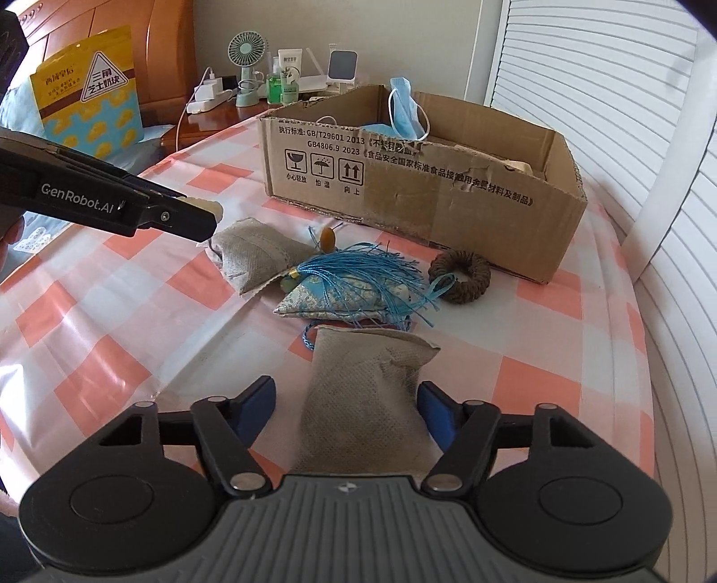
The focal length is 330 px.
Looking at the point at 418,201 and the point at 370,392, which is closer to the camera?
the point at 370,392

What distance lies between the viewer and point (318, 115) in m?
0.302

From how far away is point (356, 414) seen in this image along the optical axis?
5.08 inches

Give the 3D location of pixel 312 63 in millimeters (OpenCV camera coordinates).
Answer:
(-102, -717, 791)

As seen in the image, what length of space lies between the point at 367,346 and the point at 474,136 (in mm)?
375

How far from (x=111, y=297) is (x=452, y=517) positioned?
252 millimetres

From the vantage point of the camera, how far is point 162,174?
0.330 m

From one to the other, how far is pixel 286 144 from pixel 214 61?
36.38 inches

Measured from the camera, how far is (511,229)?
0.203 m

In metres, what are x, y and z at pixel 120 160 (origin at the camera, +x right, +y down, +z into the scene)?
(-0.511, -0.331, 0.572)

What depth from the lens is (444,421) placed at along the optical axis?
0.334 feet

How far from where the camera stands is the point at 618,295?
221 mm

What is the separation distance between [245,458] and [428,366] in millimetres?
129

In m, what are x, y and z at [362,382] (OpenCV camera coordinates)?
(0.006, 0.031, 0.133)

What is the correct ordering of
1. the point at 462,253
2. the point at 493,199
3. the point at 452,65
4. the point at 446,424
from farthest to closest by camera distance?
1. the point at 452,65
2. the point at 462,253
3. the point at 493,199
4. the point at 446,424

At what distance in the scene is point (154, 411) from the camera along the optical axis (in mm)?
78

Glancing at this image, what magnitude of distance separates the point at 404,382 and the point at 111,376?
0.539 feet

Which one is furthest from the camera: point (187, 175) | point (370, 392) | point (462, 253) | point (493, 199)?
point (187, 175)

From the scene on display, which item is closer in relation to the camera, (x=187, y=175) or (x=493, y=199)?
(x=493, y=199)

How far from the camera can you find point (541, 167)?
0.357 m

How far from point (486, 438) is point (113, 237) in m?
0.326

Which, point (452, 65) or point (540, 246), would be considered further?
point (452, 65)

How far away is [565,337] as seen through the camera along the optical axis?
0.620 feet
